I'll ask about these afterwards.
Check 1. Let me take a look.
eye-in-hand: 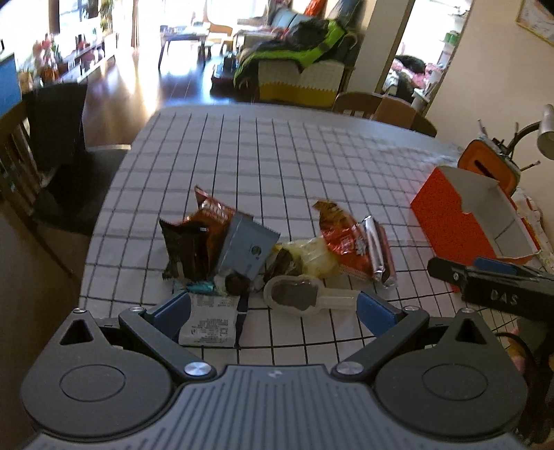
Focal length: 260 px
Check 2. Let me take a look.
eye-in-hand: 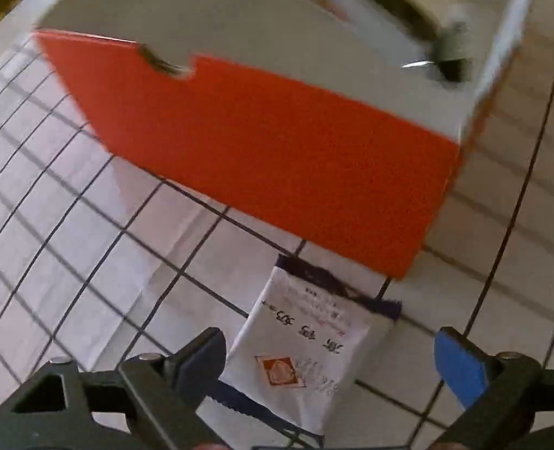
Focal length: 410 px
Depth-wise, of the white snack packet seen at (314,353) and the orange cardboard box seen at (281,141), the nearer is the orange cardboard box.
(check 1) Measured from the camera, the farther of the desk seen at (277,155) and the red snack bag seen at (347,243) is the desk.
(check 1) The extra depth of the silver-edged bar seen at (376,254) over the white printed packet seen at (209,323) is 8.0cm.
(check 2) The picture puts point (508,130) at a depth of 22.2cm.
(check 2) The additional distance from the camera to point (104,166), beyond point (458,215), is 4.6cm.
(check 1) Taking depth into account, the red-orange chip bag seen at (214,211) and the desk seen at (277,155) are 23.5cm apart.
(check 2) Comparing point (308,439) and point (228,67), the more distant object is point (308,439).
